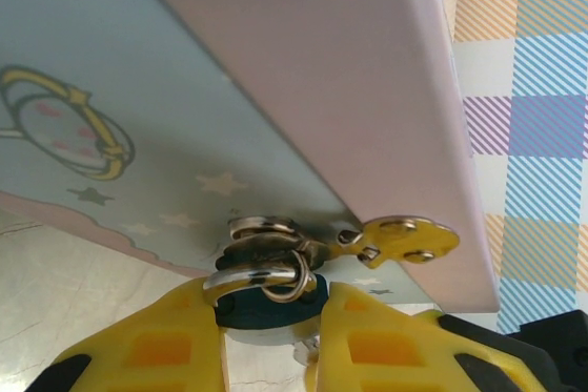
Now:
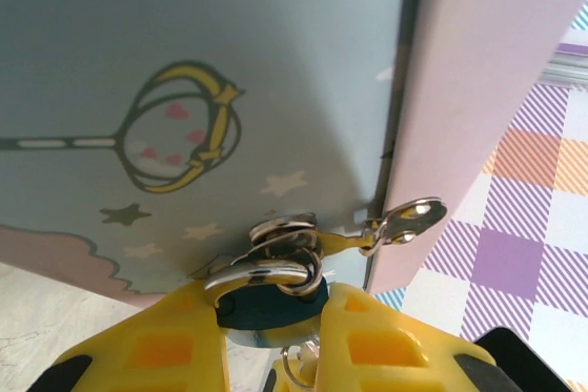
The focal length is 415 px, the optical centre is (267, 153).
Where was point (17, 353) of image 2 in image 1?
hidden
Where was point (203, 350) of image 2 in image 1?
on the gripper
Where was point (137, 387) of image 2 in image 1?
on the gripper
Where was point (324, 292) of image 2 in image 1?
on the gripper
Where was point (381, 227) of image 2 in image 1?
moved
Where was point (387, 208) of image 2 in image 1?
moved
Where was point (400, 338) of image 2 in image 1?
on the gripper
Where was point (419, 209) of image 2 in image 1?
moved
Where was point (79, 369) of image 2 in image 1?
on the gripper
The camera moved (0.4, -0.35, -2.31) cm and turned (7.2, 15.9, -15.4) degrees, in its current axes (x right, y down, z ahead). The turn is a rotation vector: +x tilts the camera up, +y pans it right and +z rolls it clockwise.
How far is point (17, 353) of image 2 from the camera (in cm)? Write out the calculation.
In image 1: hidden, so can't triangulate
Estimated depth ≈ 15.7 cm
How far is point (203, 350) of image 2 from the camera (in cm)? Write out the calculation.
In image 1: it moves with the camera, so can't triangulate
Estimated depth ≈ 6.5 cm
